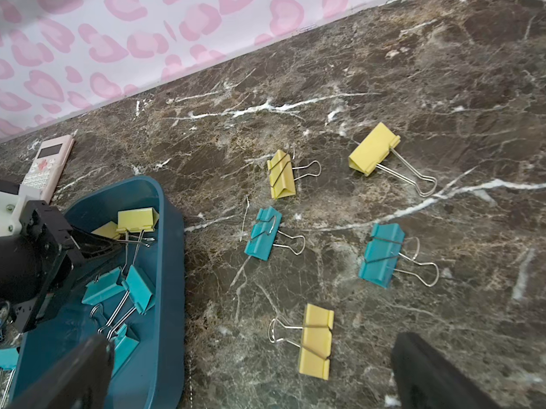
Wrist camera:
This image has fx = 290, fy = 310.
The lateral shift required before the jaws line up with the loose yellow clip at x=316, y=341 is 57 millimetres to the right.
Along where the gripper points, the separation between its tips and the loose yellow clip at x=316, y=341 is 105 millimetres.
